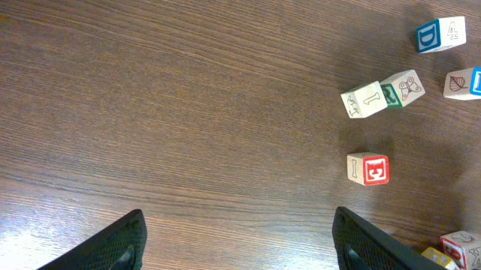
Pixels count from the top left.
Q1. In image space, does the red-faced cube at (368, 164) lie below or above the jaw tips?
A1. The red-faced cube at (368, 164) appears above the jaw tips in the image.

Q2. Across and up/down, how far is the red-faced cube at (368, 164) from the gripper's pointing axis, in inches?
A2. Shift 5.4 in right and 2.7 in down.

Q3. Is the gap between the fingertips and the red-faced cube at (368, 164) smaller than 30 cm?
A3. yes

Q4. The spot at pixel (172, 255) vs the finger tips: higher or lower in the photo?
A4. The spot at pixel (172, 255) is lower in the photo.

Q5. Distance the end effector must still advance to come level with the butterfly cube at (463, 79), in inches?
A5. 8.1 in.

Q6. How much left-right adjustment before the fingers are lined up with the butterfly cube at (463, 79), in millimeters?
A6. About 253 mm right, I think.

